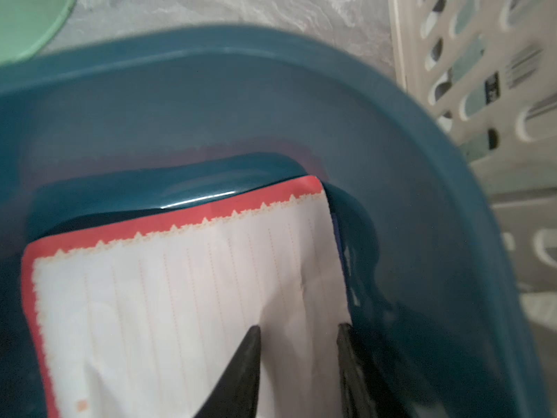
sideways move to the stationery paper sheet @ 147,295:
left by 6.1 centimetres
